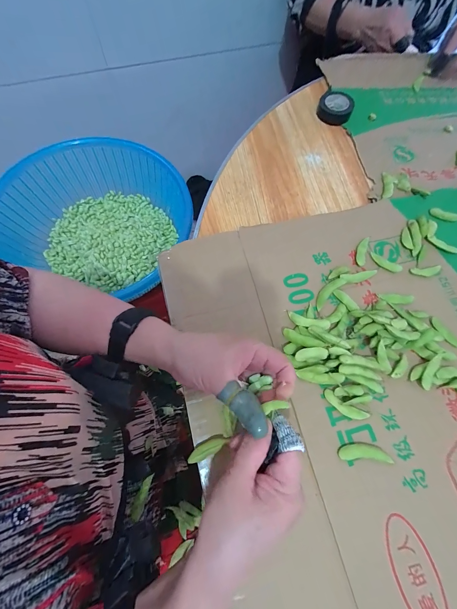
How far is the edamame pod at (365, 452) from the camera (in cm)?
27.6
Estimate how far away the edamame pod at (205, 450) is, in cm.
26.4
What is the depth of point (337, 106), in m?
0.46
